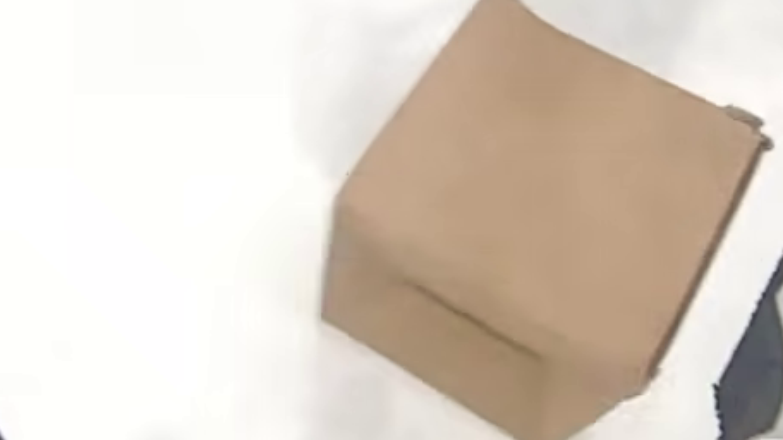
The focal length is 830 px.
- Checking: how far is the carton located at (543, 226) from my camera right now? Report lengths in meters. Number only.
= 0.195
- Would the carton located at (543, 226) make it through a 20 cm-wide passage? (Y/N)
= Y.
